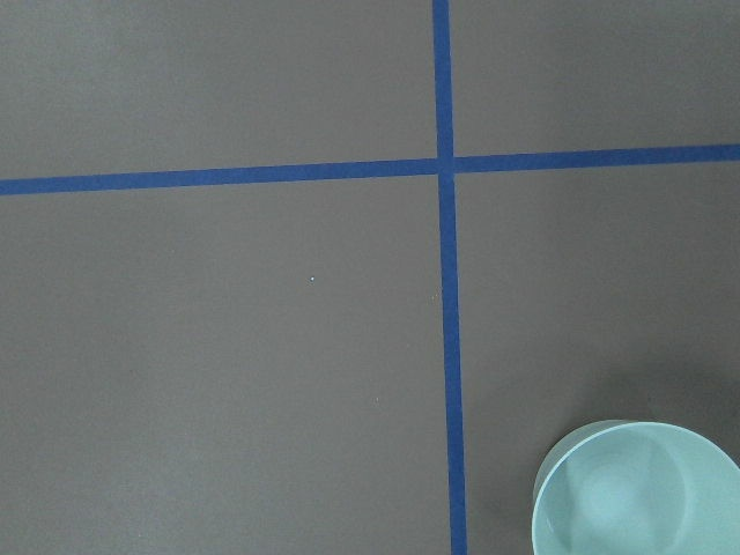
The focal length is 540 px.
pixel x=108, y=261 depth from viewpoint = 0.342 metres
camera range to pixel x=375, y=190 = 0.330 metres
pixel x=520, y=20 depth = 0.321 metres
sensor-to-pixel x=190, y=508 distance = 0.345 metres
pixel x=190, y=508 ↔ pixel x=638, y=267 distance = 0.318 metres
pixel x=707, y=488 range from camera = 0.314 metres
